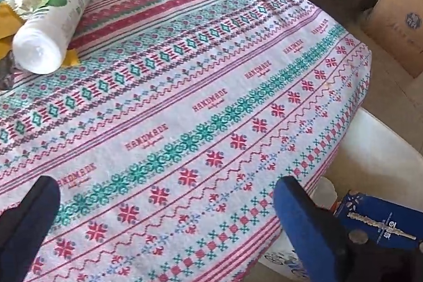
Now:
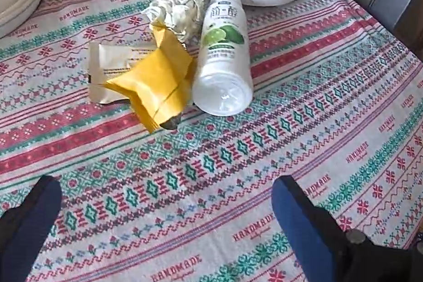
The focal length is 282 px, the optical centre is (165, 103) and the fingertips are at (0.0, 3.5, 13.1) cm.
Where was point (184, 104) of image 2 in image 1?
out of view
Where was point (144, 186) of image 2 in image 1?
out of view
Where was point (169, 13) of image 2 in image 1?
out of view
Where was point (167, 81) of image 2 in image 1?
out of view
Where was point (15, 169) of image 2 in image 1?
out of view
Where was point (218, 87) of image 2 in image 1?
[31, 46]
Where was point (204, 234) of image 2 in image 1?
[25, 182]
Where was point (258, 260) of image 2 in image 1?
[76, 210]
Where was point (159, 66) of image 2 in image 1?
out of view
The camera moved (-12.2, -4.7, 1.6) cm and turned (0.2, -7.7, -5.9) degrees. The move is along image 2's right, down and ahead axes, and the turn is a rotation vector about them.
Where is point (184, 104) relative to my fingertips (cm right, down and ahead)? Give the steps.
Same point in image 1: out of view, so can't triangulate
Depth: about 19.9 cm
Right of the camera = (x - centre x) * depth / focal length = (184 - 165) * 19.9 / 282 = 1.3 cm
Down from the camera = (y - centre y) * depth / focal length = (104 - 103) * 19.9 / 282 = 0.1 cm
From the fingertips = (right, down, depth) - fingertips = (1.3, 0.1, 19.9) - (0.0, 3.5, 13.1) = (1.3, -3.4, 6.8) cm
Between the fingers? no
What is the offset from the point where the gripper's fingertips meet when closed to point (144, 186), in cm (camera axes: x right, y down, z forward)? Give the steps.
Same point in image 1: out of view, so can't triangulate
Depth: about 22.0 cm
Right of the camera: about -1.7 cm
Down from the camera: about 6.7 cm
From the fingertips = (right, down, depth) - fingertips = (-1.7, 6.7, 22.0) - (0.0, 3.5, 13.1) = (-1.7, 3.2, 8.9) cm
Between the fingers? no
